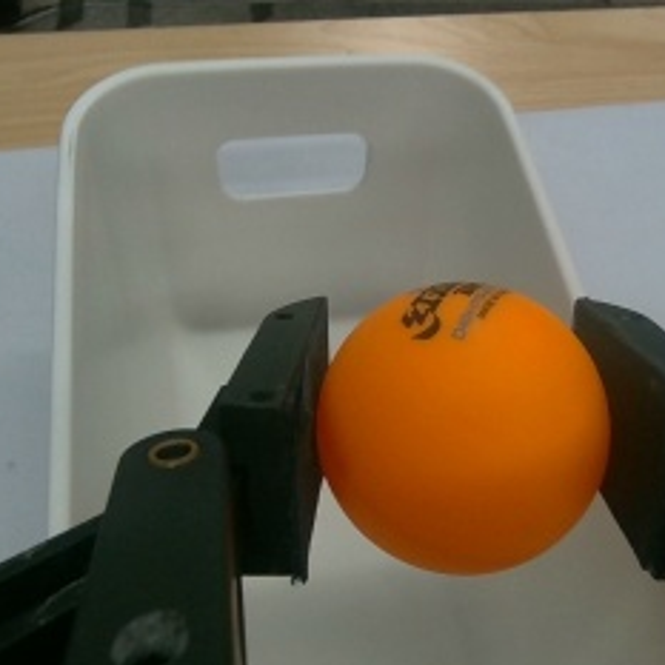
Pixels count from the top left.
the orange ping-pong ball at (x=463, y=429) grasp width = 40 millimetres
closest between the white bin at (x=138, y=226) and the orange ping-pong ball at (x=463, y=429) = the orange ping-pong ball
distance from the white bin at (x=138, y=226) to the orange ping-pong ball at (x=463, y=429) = 124 millimetres
